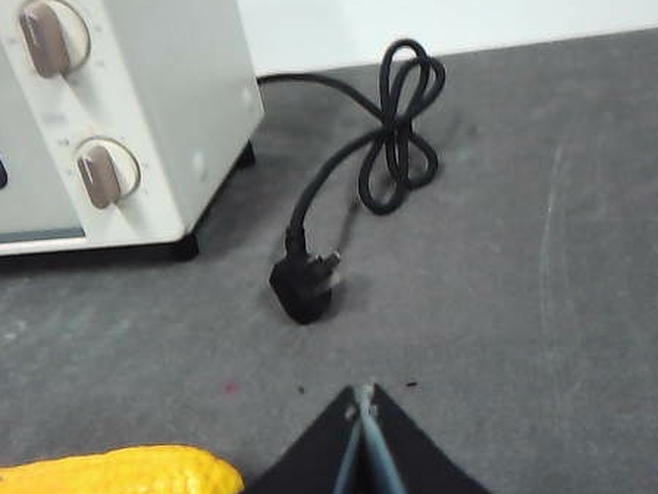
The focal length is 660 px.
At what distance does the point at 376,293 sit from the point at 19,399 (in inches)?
7.58

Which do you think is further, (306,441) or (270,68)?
(270,68)

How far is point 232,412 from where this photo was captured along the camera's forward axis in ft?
1.009

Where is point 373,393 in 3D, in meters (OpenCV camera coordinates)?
(0.008, 0.027, 0.122)

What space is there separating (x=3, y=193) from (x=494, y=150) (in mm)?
335

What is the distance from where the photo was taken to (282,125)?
627 mm

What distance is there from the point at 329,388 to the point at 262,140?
34.3 centimetres

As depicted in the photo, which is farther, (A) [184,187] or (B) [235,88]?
(B) [235,88]

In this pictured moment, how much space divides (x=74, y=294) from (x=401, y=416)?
35.9 cm

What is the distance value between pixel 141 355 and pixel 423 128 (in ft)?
1.041

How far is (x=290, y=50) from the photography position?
0.766 meters

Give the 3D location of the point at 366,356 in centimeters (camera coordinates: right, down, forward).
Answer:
(1.8, 5.4, 32.4)

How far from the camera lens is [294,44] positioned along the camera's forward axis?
2.501ft

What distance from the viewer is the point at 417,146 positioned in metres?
0.485

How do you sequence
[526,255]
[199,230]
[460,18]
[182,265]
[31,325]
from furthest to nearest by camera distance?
[460,18] > [199,230] > [182,265] > [31,325] > [526,255]

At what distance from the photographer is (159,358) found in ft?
1.160

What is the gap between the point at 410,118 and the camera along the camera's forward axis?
0.474 metres

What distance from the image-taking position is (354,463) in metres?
0.110

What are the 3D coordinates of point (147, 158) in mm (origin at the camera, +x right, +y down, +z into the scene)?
(-101, -49, 378)

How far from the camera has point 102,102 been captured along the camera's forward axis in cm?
36.2

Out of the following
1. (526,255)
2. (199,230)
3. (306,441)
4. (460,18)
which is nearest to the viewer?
(306,441)

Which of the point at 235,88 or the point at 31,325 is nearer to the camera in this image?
the point at 31,325

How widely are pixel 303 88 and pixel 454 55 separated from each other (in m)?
0.169
